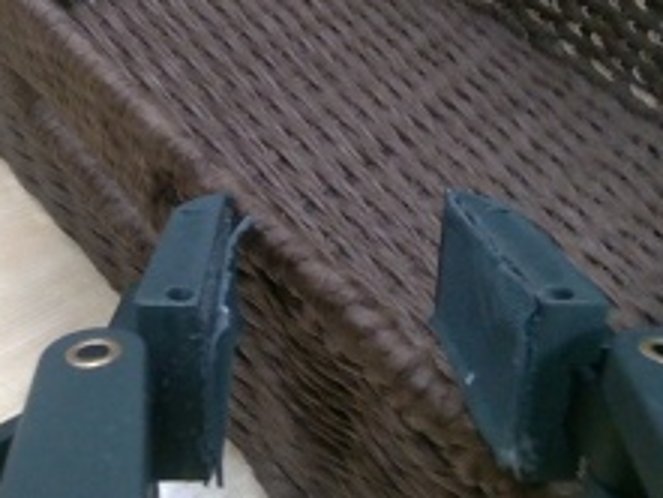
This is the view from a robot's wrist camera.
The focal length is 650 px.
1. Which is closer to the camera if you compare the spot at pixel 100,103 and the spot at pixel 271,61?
spot at pixel 100,103
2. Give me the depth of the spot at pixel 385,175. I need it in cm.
26.8
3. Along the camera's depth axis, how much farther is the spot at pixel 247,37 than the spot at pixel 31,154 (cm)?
9.3
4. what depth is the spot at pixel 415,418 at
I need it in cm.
8.8
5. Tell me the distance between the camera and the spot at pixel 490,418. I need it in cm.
8.5
